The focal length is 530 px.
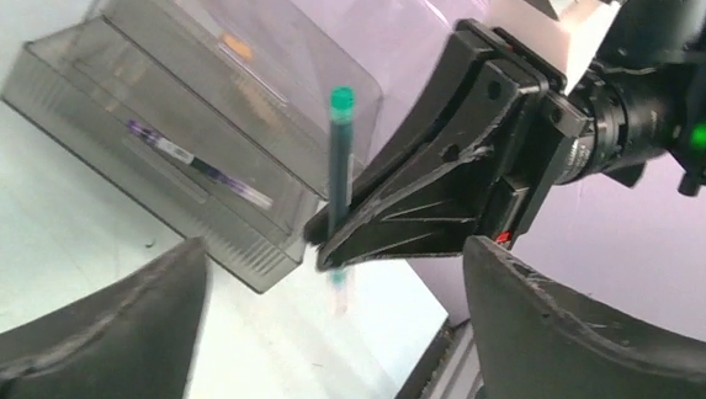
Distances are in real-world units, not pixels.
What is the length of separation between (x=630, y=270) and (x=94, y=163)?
63.5 centimetres

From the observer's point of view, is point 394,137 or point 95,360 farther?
point 394,137

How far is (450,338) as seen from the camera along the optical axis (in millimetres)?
716

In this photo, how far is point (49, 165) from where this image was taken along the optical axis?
1.389 feet

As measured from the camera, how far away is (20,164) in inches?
15.88

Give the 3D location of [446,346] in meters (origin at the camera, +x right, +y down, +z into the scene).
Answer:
(0.121, 0.191, 0.695)

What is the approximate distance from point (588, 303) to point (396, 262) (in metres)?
0.637

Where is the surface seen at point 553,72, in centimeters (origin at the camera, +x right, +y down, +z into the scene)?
(8.4, -5.4, 22.2)

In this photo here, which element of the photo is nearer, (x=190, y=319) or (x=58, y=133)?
(x=190, y=319)

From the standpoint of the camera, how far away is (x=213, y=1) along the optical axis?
1.689 ft

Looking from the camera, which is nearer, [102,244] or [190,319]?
[190,319]

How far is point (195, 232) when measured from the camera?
0.397m

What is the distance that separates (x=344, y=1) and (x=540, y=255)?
429 mm

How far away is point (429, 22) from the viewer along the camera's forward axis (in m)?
0.517

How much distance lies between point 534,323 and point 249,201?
40.1cm

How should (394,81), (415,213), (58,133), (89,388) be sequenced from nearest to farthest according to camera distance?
1. (89,388)
2. (415,213)
3. (58,133)
4. (394,81)

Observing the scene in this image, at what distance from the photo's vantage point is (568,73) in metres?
0.221

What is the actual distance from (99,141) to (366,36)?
0.300m

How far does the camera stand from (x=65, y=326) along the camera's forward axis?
0.278 feet

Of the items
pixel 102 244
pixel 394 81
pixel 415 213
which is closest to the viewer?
pixel 415 213

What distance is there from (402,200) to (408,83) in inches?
13.05

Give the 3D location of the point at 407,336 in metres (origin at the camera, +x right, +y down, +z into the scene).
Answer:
(0.064, 0.164, 0.638)

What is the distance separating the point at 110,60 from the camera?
426mm
